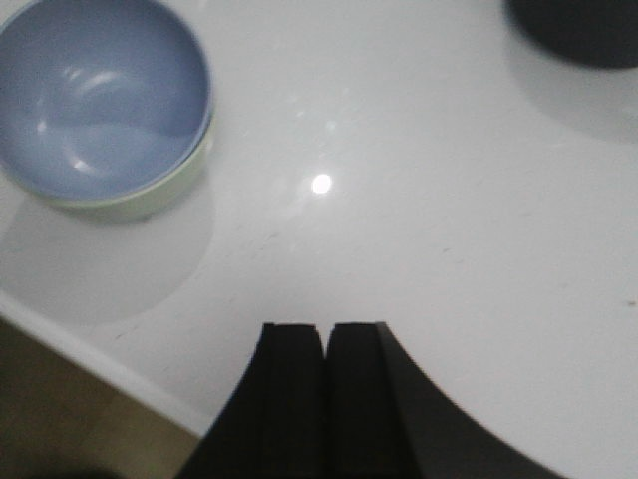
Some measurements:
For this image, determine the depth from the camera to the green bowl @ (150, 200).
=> about 0.307 m
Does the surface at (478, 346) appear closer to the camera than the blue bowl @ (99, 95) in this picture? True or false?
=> true
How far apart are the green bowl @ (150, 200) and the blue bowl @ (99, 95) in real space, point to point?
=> about 0.109 m
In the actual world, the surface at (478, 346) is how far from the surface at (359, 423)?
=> about 0.248 m
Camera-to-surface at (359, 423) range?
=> about 0.083 m
